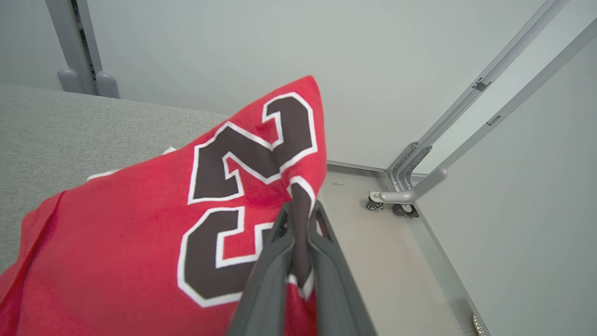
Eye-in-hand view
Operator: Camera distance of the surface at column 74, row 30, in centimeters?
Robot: approx. 43.9 centimeters
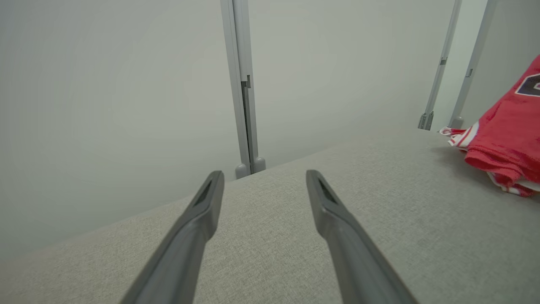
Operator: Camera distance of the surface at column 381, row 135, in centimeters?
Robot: approx. 53.4 centimeters
